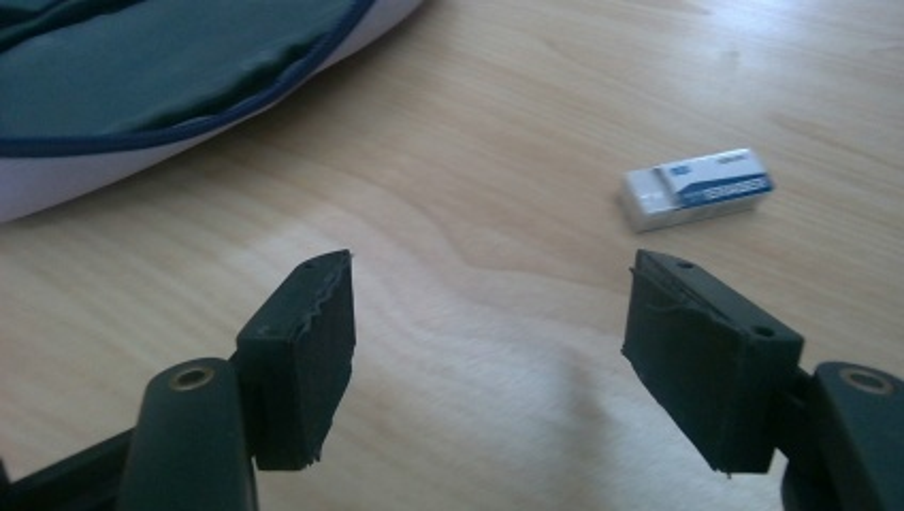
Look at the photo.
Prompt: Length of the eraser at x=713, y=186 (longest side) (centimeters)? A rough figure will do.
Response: 5 centimeters

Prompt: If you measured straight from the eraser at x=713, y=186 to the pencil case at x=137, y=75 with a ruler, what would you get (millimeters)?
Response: 213 millimeters

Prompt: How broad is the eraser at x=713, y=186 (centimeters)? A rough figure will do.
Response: 2 centimeters

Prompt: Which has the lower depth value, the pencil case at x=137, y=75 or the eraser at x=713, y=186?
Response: The eraser

